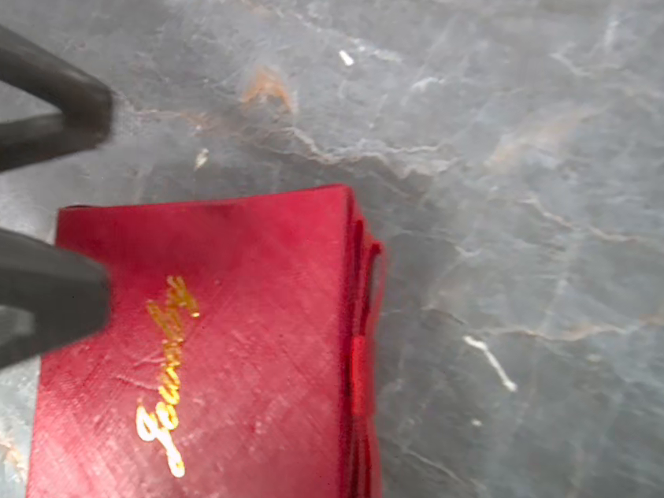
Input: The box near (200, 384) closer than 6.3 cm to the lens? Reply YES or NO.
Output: NO
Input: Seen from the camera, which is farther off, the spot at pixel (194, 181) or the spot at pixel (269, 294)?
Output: spot at pixel (194, 181)
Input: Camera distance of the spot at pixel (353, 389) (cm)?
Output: 12.1
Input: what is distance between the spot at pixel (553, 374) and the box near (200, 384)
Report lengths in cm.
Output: 8.5
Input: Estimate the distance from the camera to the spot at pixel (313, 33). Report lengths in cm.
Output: 17.8
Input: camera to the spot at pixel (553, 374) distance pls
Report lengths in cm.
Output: 14.7
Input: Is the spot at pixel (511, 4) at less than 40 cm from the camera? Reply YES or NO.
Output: YES
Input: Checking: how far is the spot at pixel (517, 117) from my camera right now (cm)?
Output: 16.2
